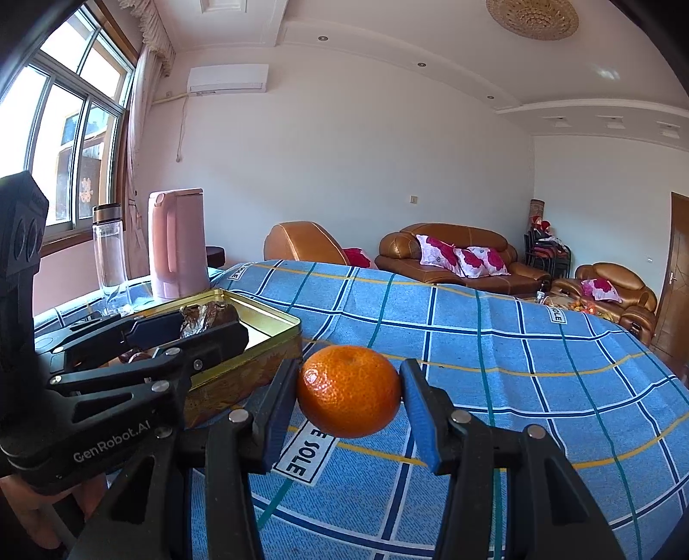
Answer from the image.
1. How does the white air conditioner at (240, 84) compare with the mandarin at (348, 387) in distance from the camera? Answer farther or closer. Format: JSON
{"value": "farther"}
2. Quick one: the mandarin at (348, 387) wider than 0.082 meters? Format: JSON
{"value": false}
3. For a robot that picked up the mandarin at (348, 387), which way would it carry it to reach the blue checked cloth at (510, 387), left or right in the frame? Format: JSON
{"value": "right"}
